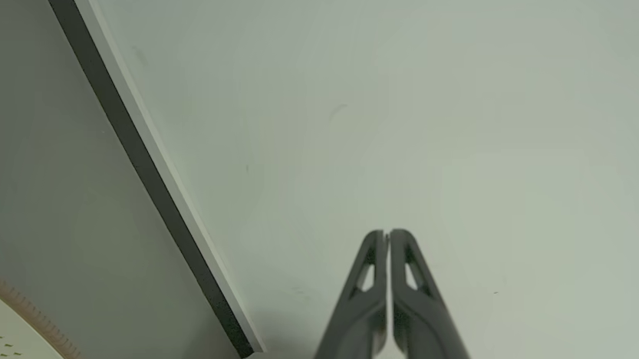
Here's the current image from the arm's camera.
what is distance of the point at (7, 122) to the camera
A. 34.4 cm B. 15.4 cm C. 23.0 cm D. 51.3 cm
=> D
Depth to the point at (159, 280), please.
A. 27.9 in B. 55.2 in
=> A
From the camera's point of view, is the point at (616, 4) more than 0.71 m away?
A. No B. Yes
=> A
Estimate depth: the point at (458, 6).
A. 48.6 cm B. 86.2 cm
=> A
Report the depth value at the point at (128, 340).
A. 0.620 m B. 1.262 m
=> A
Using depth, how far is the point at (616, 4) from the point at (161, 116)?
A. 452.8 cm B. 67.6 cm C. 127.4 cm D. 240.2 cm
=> B
